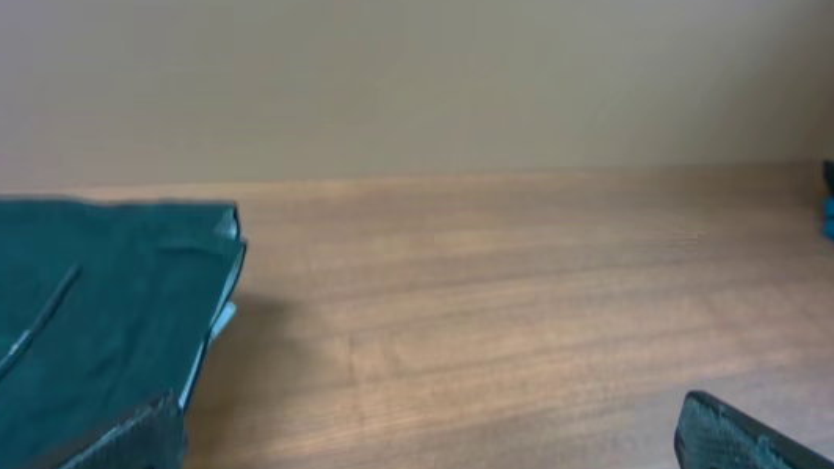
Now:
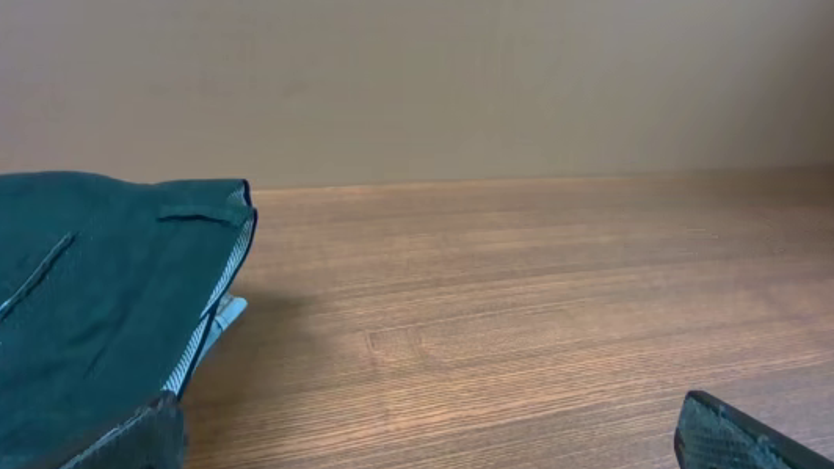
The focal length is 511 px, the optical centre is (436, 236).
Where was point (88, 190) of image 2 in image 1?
[88, 217]
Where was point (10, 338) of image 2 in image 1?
[32, 370]
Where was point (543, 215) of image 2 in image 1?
[513, 215]
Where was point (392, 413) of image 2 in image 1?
[367, 416]
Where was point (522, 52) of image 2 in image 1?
[500, 56]
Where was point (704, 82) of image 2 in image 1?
[674, 85]
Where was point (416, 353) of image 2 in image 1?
[389, 359]
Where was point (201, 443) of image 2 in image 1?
[199, 446]
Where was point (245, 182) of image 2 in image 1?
[233, 204]
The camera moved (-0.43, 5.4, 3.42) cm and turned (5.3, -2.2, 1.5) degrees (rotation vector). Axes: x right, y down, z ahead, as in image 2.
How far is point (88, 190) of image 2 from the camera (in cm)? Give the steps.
In image 1: (88, 217)
Lens distortion: small
With the camera's turn undone = (88, 217) rotated by (-5.3, 2.2, -1.5) degrees = (116, 273)
Disparity in y = 273 − 190 = 83 px
Pixels from centre = 273 − 236 = 37 px
Depth = (focal length × move down − pixels from centre × move ahead) / disparity = (511 × 5.4 − 37 × 3.42) / 83 = (2759.4 − 126.54) / 83 = 2632.86 / 83 = 31.7 cm
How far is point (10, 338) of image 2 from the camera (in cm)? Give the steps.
In image 1: (32, 370)
Lens distortion: small
With the camera's turn undone = (32, 370) rotated by (-5.3, 2.2, -1.5) degrees = (56, 428)
Disparity in y = 428 − 338 = 90 px
Pixels from centre = 428 − 236 = 192 px
Depth = (focal length × move down − pixels from centre × move ahead) / disparity = (511 × 5.4 − 192 × 3.42) / 90 = (2759.4 − 656.64) / 90 = 2102.76 / 90 = 23.4 cm
